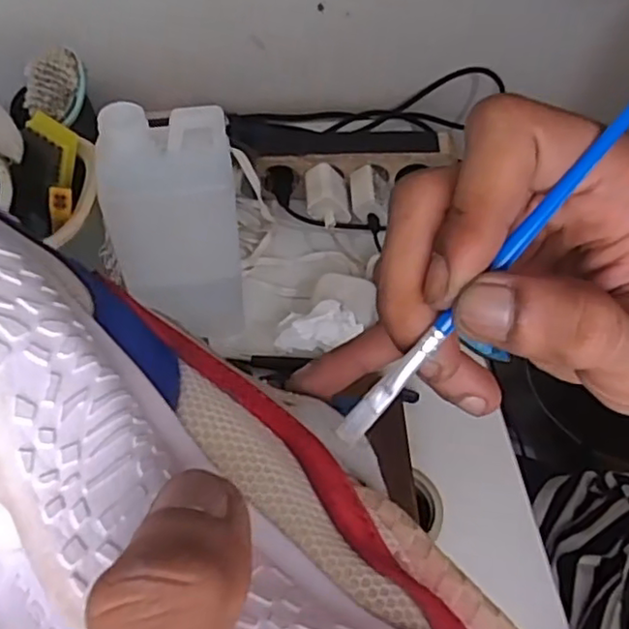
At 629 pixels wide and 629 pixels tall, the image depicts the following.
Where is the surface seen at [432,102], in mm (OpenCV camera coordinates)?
(135, -244, 730)

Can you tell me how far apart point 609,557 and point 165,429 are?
435 millimetres

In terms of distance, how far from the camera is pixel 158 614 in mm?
82

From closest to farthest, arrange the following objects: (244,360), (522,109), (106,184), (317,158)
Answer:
(522,109), (106,184), (244,360), (317,158)

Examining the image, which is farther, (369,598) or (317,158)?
(317,158)

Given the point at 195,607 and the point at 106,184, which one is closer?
the point at 195,607

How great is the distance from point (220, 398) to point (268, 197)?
50.1 cm

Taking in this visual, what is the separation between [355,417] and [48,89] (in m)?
0.38

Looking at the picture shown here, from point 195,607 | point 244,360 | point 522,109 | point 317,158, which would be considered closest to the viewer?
point 195,607

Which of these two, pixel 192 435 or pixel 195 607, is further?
pixel 192 435

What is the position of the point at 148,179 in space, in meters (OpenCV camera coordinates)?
(-0.103, -0.084, 0.394)

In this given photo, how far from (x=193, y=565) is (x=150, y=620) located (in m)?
0.01

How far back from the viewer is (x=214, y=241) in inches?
17.57

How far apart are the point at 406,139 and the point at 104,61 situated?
1.100 ft

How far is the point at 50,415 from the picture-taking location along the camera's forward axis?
0.383ft

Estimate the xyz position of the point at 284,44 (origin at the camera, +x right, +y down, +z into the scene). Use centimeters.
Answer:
(-3.2, -28.5, 66.9)

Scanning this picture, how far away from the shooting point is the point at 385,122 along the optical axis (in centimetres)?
71.8

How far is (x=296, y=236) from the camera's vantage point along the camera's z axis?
617 millimetres

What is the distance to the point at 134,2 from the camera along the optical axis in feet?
2.09

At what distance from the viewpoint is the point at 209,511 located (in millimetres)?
106

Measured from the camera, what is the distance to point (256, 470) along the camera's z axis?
141 mm

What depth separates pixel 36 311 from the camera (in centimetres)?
12.6
